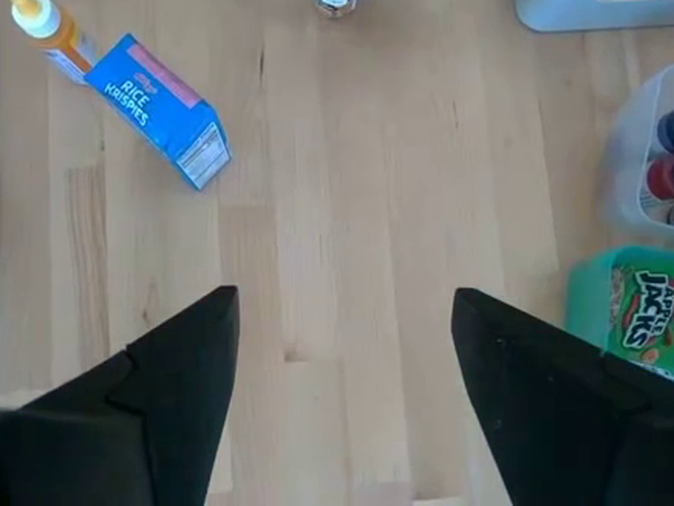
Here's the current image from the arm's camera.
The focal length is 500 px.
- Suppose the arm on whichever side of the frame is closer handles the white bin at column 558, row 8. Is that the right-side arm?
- yes
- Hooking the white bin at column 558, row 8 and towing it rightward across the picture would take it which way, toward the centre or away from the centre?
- away from the centre
